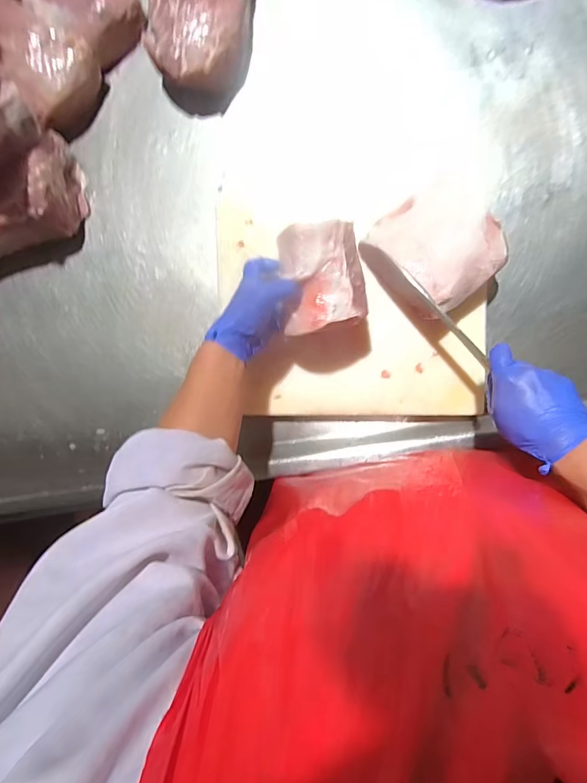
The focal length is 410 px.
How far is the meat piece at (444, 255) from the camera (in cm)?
51.5
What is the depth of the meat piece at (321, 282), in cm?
47.0
